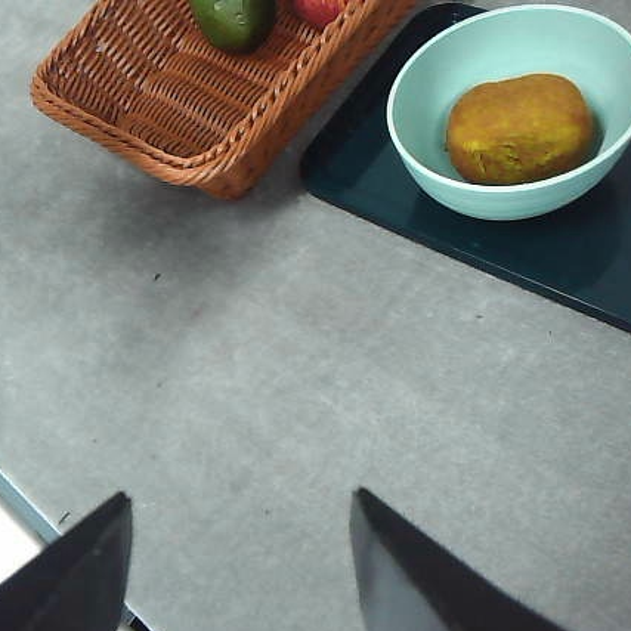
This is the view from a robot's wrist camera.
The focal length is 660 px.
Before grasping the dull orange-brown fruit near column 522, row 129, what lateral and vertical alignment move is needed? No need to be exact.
right by 14 centimetres and up by 6 centimetres

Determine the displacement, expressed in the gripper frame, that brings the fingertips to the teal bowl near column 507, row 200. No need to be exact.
right by 13 centimetres, up by 3 centimetres and forward by 21 centimetres

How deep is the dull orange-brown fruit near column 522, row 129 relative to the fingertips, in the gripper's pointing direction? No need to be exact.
24 centimetres

